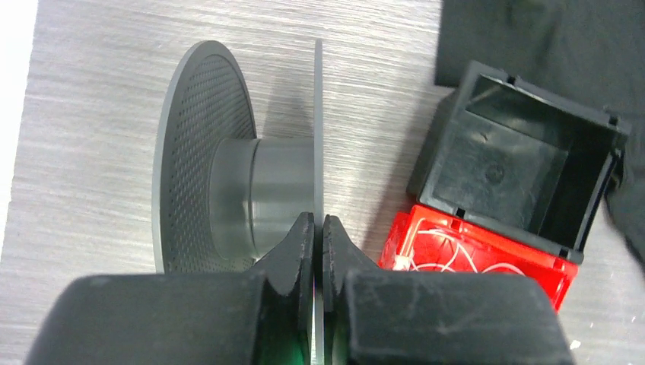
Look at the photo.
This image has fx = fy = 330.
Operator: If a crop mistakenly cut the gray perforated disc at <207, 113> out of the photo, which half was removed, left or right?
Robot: left
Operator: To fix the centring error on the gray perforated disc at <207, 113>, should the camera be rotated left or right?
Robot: left
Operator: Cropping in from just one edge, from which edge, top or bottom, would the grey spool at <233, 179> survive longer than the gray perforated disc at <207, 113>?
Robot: top
